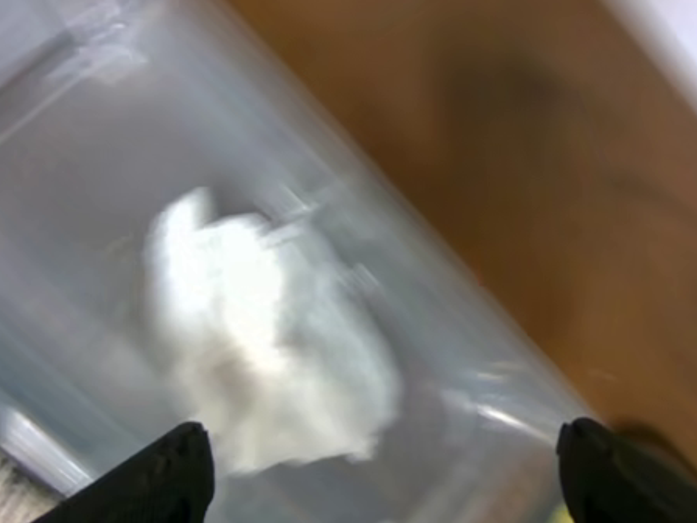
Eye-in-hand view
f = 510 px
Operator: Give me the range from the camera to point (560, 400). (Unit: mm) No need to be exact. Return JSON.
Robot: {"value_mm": 313}
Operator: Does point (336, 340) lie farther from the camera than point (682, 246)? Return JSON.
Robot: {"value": false}
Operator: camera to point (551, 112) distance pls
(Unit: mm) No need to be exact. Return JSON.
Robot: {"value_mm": 325}
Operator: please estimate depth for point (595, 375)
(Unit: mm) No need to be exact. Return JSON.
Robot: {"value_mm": 319}
